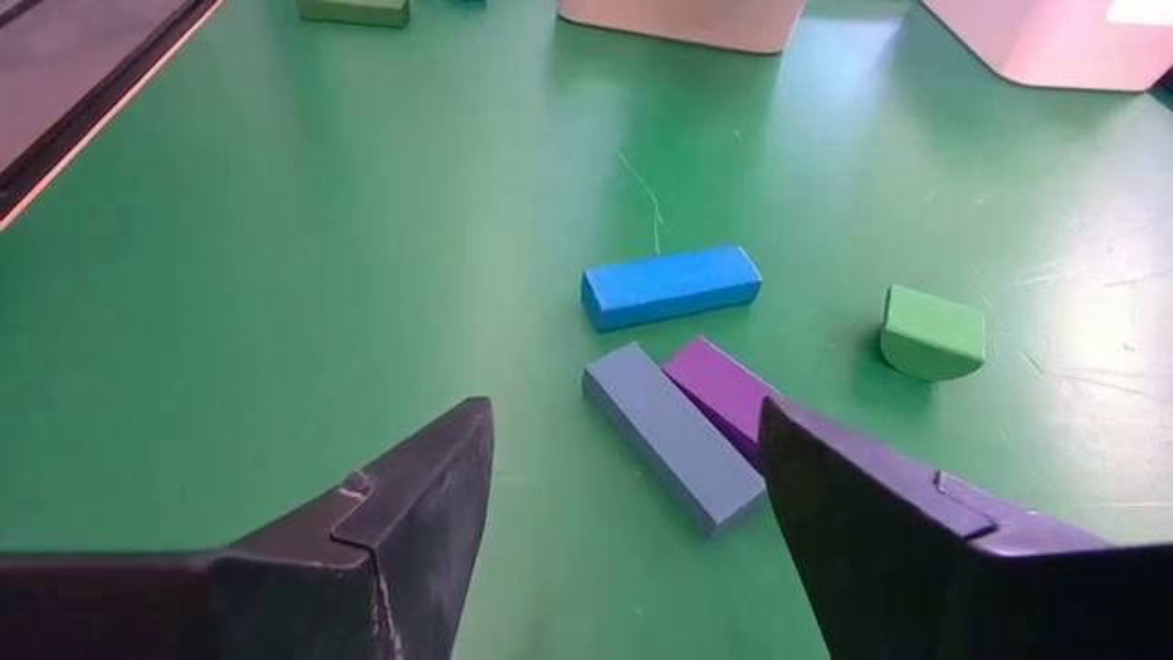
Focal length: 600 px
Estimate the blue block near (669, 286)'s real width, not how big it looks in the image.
Edge to edge, the blue block near (669, 286) spans 28 mm.
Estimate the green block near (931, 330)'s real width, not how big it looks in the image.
Edge to edge, the green block near (931, 330) spans 39 mm.
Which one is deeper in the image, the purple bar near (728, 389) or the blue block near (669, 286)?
Between the blue block near (669, 286) and the purple bar near (728, 389), the more distant from the lens is the blue block.
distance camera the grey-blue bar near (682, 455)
The picture puts the grey-blue bar near (682, 455) at a depth of 200 mm.
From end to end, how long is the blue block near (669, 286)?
The length of the blue block near (669, 286) is about 79 mm.
